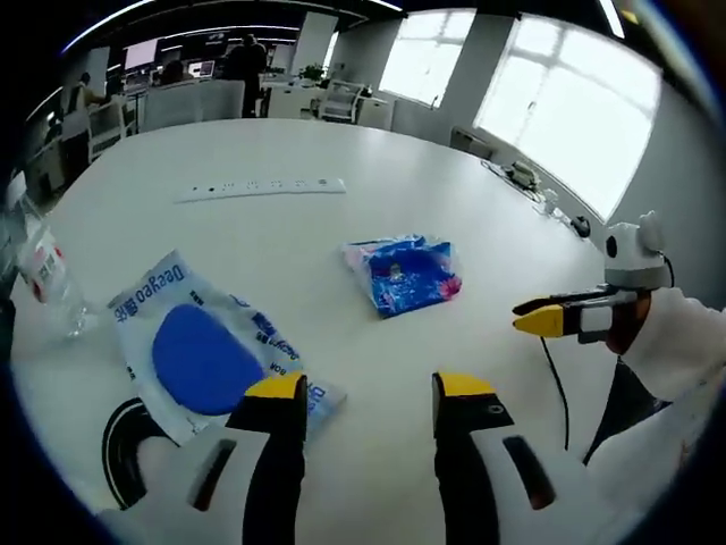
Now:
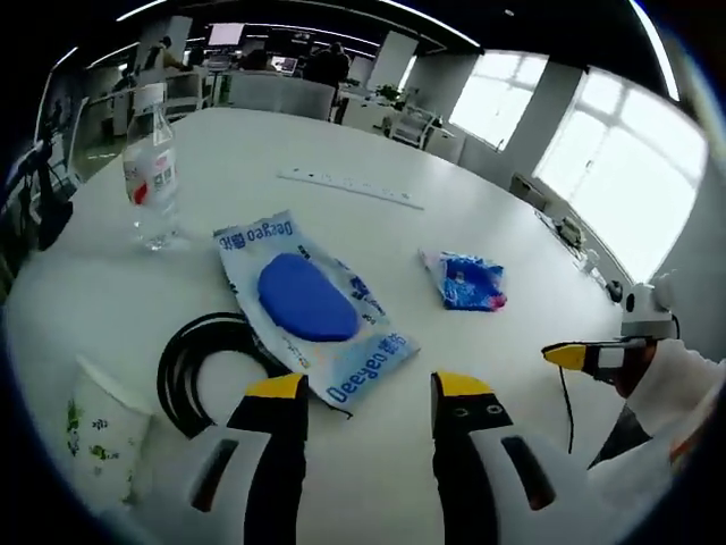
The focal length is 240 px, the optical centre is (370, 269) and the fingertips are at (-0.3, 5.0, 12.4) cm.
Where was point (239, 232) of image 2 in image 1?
[129, 297]
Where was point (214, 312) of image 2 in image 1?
[129, 399]
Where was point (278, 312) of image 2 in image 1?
[176, 389]
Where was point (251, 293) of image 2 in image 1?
[148, 371]
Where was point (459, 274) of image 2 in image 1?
[394, 267]
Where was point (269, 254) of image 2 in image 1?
[162, 313]
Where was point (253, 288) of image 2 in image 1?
[149, 364]
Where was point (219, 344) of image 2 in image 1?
[143, 431]
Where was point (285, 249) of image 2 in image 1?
[177, 300]
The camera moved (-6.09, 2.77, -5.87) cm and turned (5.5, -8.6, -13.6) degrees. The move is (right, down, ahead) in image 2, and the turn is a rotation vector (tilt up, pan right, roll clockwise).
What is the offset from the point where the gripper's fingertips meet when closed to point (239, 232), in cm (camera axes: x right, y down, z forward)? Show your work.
In image 1: (129, 297)
Lens distortion: too large to triangulate
Estimated depth ≈ 22.1 cm
Right of the camera ≈ -13.6 cm
Down from the camera ≈ -3.8 cm
Offset = (right, down, depth) − fingertips = (-13.6, -3.8, 22.1) − (-0.3, 5.0, 12.4) = (-13.3, -8.8, 9.7) cm
Would closing now pinch that exact spot? no
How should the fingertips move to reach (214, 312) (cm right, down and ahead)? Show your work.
In image 1: (129, 399)
Lens distortion: too large to triangulate
Estimated depth ≈ 16.4 cm
Right of the camera ≈ -12.7 cm
Down from the camera ≈ 3.5 cm
Offset = (right, down, depth) − fingertips = (-12.7, 3.5, 16.4) − (-0.3, 5.0, 12.4) = (-12.4, -1.5, 4.0) cm
Would closing now pinch that exact spot? no
